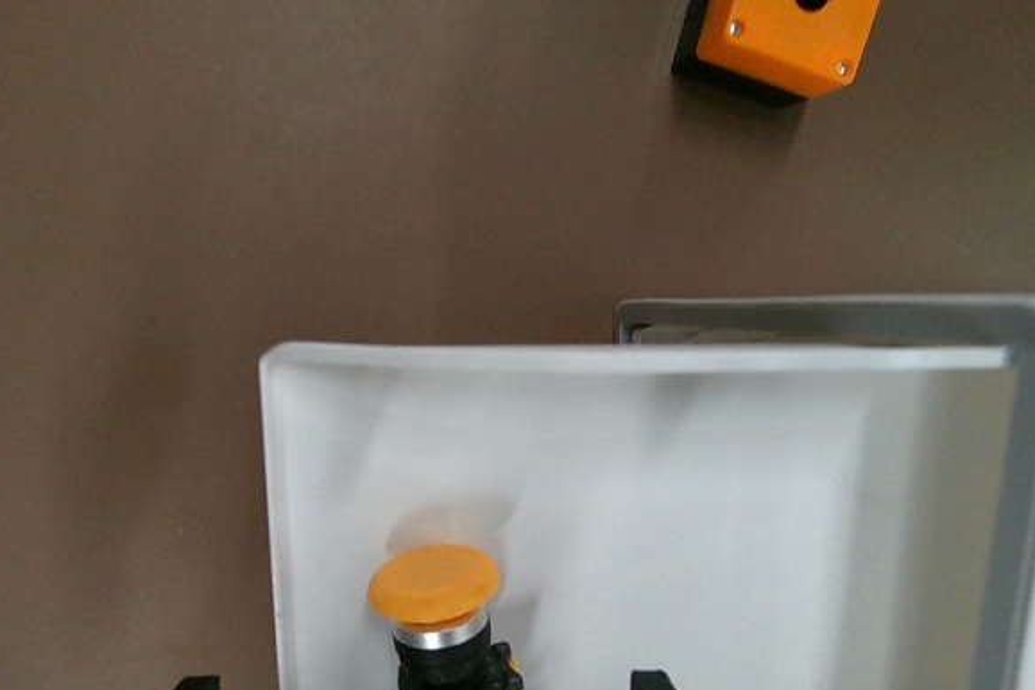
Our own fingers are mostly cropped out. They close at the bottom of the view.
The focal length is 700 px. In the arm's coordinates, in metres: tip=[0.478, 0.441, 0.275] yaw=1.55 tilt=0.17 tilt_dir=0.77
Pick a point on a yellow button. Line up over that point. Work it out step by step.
Yellow button: at (441, 674)
Spot straight below the gripper: (418, 607)
Offset right in the image: about 0.006 m
Offset up in the image: about -0.023 m
Image right, in the arm's axes = (cos(yaw), sin(yaw)) = (cos(1.55), sin(1.55)) = (0.021, 1.000)
Image up, in the arm's axes = (-sin(yaw), cos(yaw)) = (-1.000, 0.021)
Move = offset right * image right + offset up * image up = 0.006 * (0.021, 1.000) + (-0.023) * (-1.000, 0.021) = (0.023, 0.006) m
Goal = tip + move = (0.478, 0.441) + (0.023, 0.006) = (0.501, 0.447) m
Distance to move = sqrt(0.023^2 + 0.006^2) = 0.024 m
Lined up before moving (within 0.02 m)? 0.024 >= 0.02, so no
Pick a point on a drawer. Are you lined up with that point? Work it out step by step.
Drawer: at (683, 522)
Spot straight below the gripper: (418, 607)
Offset right in the image: about 0.090 m
Offset up in the image: about 0.014 m
Image right, in the arm's axes = (cos(yaw), sin(yaw)) = (cos(1.55), sin(1.55)) = (0.021, 1.000)
Image up, in the arm's axes = (-sin(yaw), cos(yaw)) = (-1.000, 0.021)
Move = offset right * image right + offset up * image up = 0.090 * (0.021, 1.000) + 0.014 * (-1.000, 0.021) = (-0.012, 0.090) m
Goal = tip + move = (0.478, 0.441) + (-0.012, 0.090) = (0.466, 0.531) m
Distance to move = sqrt((-0.012)^2 + 0.090^2) = 0.091 m
Lined up (within 0.02 m)? 0.091 >= 0.02, so no
